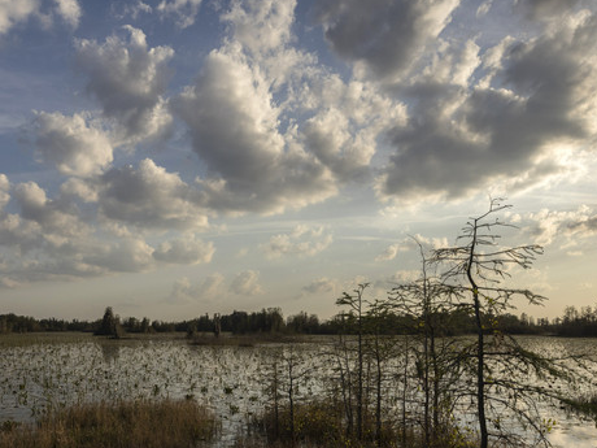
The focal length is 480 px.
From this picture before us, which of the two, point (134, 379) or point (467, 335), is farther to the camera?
point (134, 379)

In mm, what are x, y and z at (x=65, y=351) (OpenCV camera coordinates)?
(-23030, 12686, 43656)

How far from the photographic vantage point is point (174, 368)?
31159mm

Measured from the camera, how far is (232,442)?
42.8ft

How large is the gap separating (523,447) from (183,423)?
9130 mm

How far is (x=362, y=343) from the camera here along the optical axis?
42.6ft

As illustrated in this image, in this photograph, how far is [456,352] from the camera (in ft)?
26.3

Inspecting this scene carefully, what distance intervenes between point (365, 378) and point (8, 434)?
9.99 m

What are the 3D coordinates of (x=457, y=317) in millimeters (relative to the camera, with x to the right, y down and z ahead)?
(2921, 1870, 9542)

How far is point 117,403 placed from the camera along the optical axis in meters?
16.0

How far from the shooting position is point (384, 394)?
15394 millimetres

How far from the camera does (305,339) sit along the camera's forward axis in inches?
2888

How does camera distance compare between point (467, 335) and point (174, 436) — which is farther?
point (174, 436)

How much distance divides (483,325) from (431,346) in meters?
2.53

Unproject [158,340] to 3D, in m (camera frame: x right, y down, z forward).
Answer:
(-21.22, 17.93, 68.85)

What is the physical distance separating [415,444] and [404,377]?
9.86 feet

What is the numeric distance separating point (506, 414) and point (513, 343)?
13981 millimetres

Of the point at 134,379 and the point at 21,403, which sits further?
the point at 134,379

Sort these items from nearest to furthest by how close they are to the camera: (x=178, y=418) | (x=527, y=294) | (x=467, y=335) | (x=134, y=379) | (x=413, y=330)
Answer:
(x=527, y=294)
(x=467, y=335)
(x=413, y=330)
(x=178, y=418)
(x=134, y=379)

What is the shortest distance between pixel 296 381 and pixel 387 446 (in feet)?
43.4

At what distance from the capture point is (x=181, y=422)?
1351cm

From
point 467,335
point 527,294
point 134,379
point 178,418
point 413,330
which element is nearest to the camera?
point 527,294

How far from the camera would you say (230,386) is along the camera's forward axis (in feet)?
78.3
